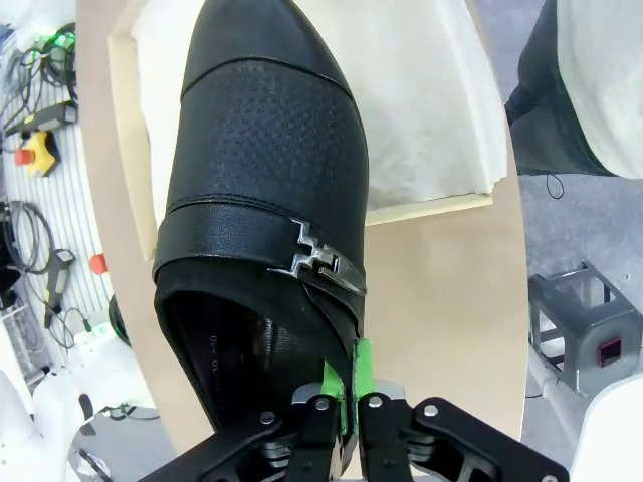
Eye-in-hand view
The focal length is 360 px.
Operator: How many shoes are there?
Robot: There is one shoe.
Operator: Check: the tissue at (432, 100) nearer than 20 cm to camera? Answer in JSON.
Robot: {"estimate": false}
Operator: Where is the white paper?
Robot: The white paper is in the open box on the table.
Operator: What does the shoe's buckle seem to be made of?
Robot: Shiny silver metal.
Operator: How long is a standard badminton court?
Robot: About 13.4 metres.
